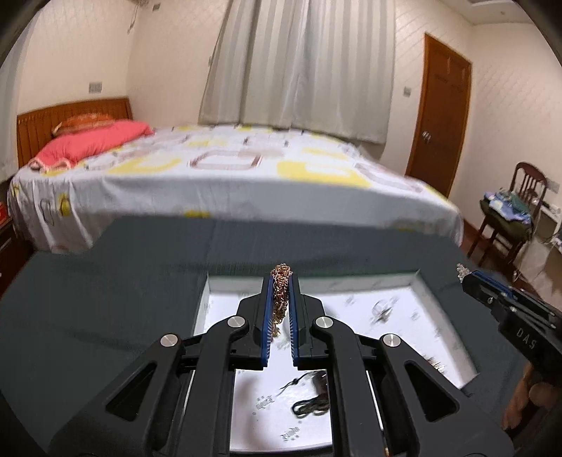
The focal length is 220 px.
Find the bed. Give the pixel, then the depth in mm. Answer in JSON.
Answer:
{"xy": [228, 176], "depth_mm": 511}

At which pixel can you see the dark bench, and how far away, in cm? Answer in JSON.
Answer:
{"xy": [105, 299], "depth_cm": 22.1}

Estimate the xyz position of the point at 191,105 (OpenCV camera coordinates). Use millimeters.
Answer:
(-806, -1082, 1604)

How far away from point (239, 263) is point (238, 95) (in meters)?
1.684

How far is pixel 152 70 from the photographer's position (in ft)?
4.479

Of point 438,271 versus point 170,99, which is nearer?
point 438,271

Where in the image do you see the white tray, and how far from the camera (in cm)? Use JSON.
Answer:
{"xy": [418, 278], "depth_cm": 29.8}

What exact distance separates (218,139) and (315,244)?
2.890 ft

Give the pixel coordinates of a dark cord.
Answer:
[311, 406]

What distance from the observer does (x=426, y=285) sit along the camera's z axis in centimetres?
27.6

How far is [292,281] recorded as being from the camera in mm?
113

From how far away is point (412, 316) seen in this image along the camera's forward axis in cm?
25.9

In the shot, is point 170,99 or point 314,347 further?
point 170,99

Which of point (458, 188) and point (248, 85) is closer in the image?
point (248, 85)

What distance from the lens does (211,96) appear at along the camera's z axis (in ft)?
5.023

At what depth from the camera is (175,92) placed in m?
1.519

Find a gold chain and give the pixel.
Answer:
[280, 299]

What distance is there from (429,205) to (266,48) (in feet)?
5.527

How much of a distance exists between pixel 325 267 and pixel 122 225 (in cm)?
45.9

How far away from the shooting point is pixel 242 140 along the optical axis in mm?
1064

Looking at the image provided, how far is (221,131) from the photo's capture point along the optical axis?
1370mm

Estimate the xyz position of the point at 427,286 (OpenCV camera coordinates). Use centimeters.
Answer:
(22.9, 9.3, 27.5)
